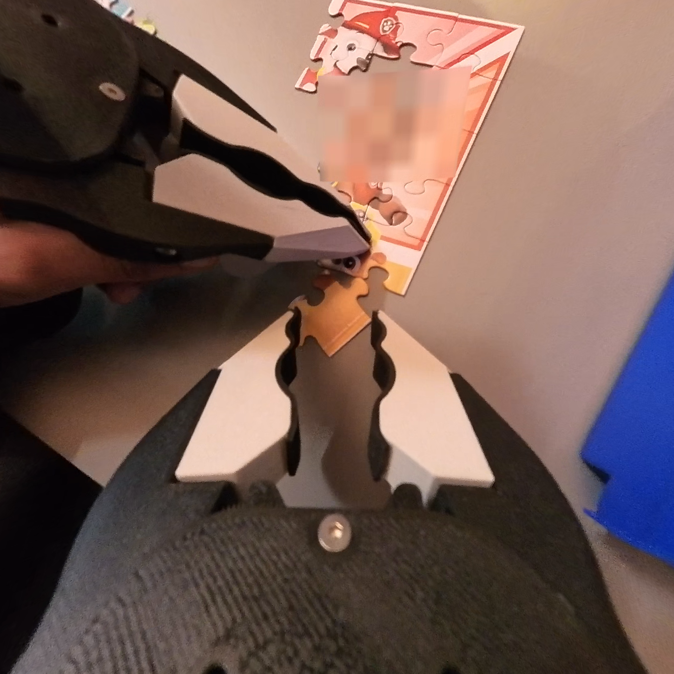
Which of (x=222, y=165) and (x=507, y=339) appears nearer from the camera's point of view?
(x=222, y=165)

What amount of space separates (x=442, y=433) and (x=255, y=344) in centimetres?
7.0

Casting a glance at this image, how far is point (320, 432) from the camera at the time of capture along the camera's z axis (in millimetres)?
156

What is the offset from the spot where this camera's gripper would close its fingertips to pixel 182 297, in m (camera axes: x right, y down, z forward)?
(-0.098, -0.011, 0.027)

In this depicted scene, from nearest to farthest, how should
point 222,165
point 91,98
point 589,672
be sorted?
point 589,672 < point 91,98 < point 222,165

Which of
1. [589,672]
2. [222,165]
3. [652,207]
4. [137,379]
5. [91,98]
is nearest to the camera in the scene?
[589,672]

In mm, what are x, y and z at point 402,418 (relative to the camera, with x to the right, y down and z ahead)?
(18, 22, 76)

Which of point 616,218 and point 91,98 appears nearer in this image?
point 91,98

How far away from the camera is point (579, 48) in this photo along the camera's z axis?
15.2 centimetres

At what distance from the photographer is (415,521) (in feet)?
0.168

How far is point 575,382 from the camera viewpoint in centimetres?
13.7

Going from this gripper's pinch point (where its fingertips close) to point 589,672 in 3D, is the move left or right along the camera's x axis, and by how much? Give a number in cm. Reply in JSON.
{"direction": "right", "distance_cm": 3.3}

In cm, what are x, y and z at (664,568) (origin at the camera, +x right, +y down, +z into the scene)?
(14.3, 10.1, 12.3)

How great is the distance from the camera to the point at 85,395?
0.184m

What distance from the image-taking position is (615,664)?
0.130 ft

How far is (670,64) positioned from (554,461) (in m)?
0.208

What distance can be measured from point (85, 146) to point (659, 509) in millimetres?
195

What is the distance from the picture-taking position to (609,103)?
0.481ft

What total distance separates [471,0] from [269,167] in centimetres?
17.0

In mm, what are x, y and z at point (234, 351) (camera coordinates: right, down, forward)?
(-61, 9, 170)

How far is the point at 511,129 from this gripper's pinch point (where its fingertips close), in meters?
0.138

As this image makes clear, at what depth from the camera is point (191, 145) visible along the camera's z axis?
10.9 centimetres

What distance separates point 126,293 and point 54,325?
0.062m

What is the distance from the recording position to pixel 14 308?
138 mm

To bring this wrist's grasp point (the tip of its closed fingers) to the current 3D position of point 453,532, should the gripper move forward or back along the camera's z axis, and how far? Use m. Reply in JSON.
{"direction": "back", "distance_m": 0.103}

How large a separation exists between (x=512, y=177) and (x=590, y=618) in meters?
0.177
